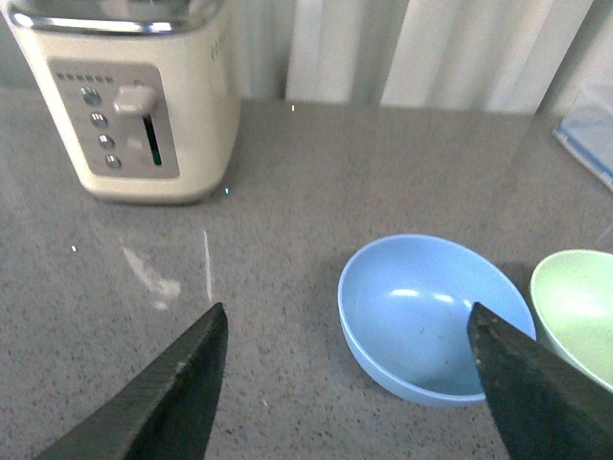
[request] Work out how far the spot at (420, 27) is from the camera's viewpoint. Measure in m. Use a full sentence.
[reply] The spot at (420, 27) appears at a camera distance of 0.535 m.
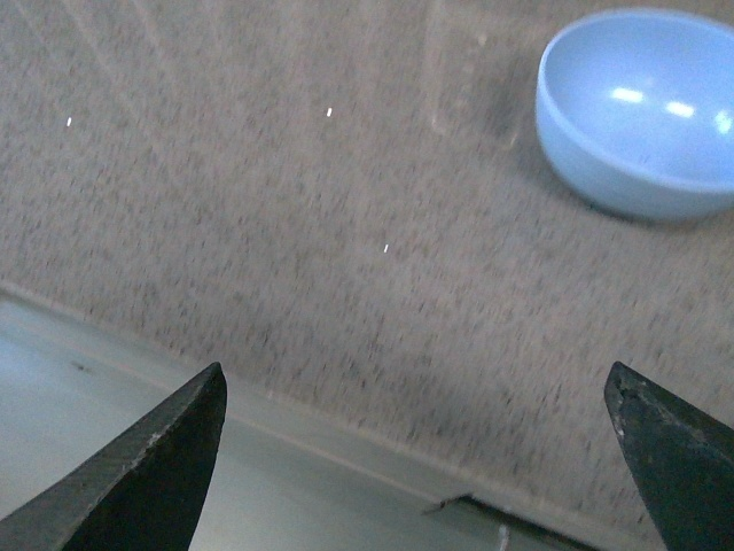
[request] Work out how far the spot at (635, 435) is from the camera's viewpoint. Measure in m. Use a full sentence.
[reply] The spot at (635, 435) appears at a camera distance of 0.090 m.
